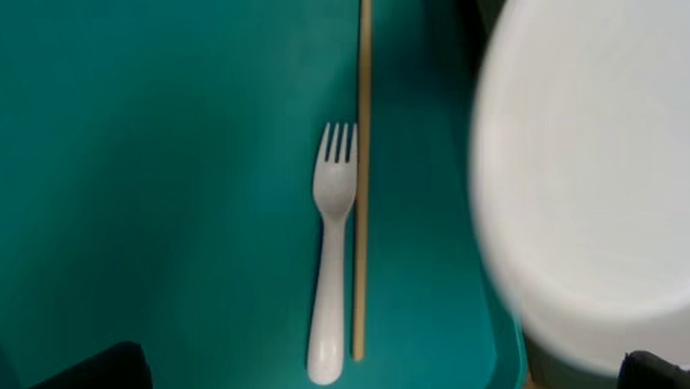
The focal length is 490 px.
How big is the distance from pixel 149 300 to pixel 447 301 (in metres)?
0.18

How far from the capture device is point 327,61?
11.12 inches

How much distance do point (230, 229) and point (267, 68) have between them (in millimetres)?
93

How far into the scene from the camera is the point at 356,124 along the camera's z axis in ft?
0.95

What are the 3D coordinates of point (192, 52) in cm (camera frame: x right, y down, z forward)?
(-8.1, -7.6, 26.9)

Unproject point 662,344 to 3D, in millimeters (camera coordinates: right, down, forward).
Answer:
(128, 60, 187)

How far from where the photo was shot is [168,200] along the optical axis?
278 millimetres

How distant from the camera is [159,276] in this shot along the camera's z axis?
0.28m

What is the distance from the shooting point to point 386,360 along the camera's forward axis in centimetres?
31.7

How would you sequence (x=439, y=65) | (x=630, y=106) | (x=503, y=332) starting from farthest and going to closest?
(x=503, y=332)
(x=439, y=65)
(x=630, y=106)

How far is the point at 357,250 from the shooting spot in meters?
0.30

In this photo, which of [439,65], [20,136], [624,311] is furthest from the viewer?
[439,65]

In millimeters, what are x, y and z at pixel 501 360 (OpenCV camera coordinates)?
(109, 116, 333)

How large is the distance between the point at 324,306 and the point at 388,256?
0.05 m

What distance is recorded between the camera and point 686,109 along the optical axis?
6.66 inches

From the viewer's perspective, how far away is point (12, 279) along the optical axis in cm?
26.9

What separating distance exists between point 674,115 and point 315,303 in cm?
21.0

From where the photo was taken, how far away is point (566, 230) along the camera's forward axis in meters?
0.17

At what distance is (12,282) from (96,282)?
39 mm

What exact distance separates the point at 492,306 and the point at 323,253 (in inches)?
4.91

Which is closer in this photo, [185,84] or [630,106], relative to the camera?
[630,106]

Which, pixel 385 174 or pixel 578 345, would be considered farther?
pixel 385 174

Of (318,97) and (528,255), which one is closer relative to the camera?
(528,255)
